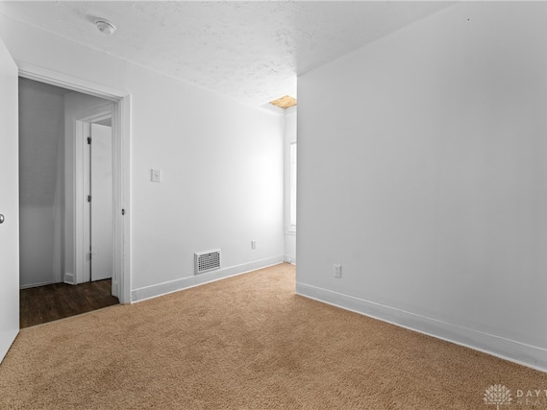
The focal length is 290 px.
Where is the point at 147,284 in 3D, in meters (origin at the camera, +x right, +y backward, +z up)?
(-1.29, -3.06, -0.82)

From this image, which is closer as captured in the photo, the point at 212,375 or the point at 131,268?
the point at 212,375

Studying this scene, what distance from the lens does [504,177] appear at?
6.06 feet

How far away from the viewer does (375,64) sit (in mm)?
2500

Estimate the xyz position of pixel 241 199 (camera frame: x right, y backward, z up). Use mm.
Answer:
(-429, -4024, 79)

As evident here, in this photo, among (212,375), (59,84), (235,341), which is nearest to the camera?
(212,375)

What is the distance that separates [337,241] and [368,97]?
133 cm

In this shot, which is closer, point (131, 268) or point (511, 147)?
point (511, 147)

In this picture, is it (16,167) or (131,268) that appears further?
(131,268)

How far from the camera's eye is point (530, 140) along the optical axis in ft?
5.74

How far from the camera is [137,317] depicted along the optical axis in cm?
260

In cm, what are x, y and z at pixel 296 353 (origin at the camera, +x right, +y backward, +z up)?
(15, -195, -99)

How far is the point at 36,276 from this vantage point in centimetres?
369

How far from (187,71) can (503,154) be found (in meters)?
2.90

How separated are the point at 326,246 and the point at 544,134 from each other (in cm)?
182

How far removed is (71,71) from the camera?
2546mm

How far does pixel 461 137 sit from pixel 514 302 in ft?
3.70

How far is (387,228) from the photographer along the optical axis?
2422 mm

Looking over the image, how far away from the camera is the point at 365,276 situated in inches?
102

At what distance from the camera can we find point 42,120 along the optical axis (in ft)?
12.0

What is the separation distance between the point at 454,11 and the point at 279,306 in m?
2.75

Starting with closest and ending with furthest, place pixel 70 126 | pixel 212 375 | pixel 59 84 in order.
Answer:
pixel 212 375, pixel 59 84, pixel 70 126

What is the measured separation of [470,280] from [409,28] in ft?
6.43
